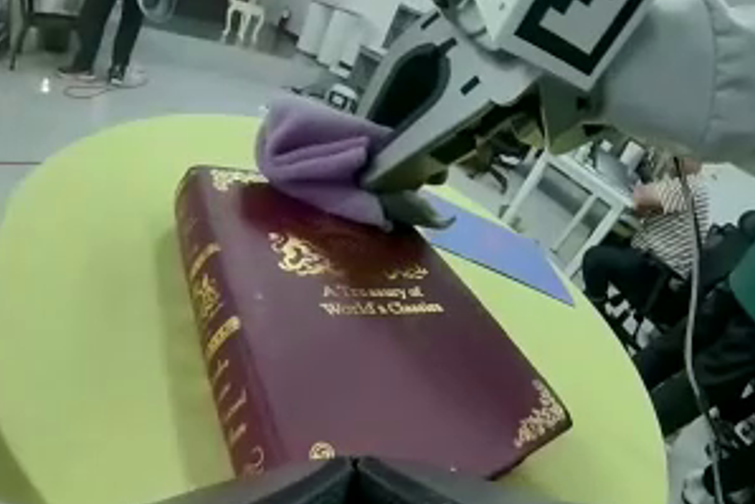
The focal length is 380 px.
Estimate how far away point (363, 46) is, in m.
4.40
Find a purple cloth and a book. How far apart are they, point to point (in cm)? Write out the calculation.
Purple cloth: at (312, 150), depth: about 22.5 cm
Book: at (345, 343), depth: about 16.2 cm
Offset in the image plane: about 10.6 cm
Depth offset = 22.5 - 16.2 = 6.3 cm
Distance = sqrt(offset in the image plane^2 + depth offset^2) = sqrt(10.6^2 + 6.3^2) = 12.3 cm
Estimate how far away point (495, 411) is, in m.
0.16
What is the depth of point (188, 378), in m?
0.17
